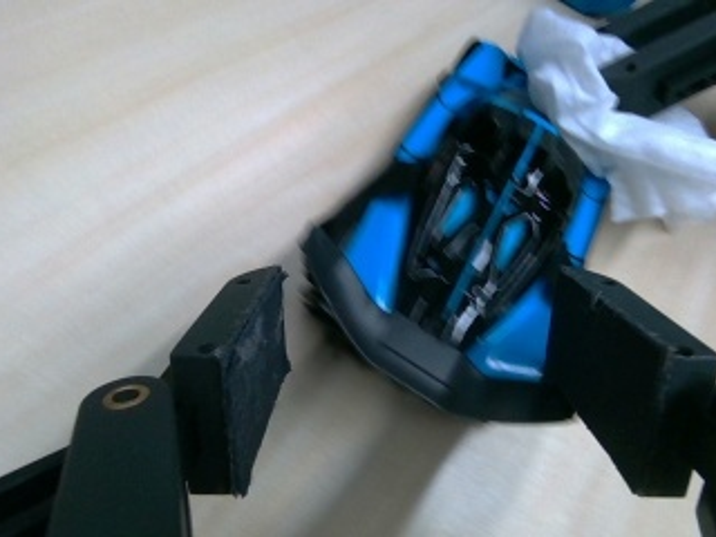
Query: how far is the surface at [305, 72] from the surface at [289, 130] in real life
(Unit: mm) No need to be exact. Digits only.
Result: 30
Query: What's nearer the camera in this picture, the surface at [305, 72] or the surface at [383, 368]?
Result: surface at [383, 368]
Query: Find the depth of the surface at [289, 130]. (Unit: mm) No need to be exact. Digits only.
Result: 160
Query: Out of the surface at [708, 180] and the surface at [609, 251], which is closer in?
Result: surface at [708, 180]
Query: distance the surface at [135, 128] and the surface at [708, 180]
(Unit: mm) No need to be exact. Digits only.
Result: 168
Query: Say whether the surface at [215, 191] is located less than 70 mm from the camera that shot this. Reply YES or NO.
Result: NO
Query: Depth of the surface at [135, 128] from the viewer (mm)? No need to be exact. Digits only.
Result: 146
